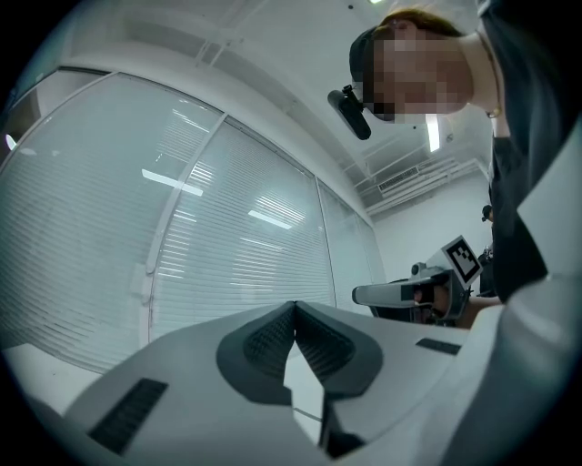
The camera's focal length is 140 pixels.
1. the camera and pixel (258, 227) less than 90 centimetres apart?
yes
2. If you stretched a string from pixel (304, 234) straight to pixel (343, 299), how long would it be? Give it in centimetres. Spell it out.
sixty-three centimetres
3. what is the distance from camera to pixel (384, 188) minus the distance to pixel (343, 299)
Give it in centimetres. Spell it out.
one hundred twenty-eight centimetres
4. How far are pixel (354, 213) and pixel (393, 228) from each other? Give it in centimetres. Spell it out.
one hundred twenty-three centimetres
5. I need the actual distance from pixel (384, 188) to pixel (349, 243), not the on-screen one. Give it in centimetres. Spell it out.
one hundred seventy centimetres
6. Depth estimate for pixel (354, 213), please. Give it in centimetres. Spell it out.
two hundred three centimetres
